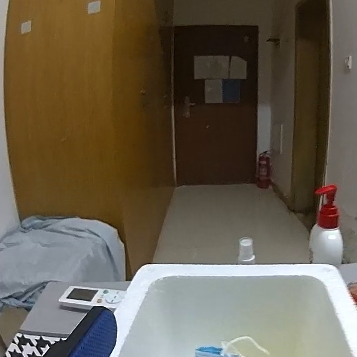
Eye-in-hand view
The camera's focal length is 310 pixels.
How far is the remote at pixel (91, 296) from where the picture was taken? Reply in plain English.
It's roughly 1.6 feet from the lens.
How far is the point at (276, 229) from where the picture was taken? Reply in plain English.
It's roughly 8.2 feet from the lens.
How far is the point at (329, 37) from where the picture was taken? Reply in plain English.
It's roughly 6.0 feet from the lens.
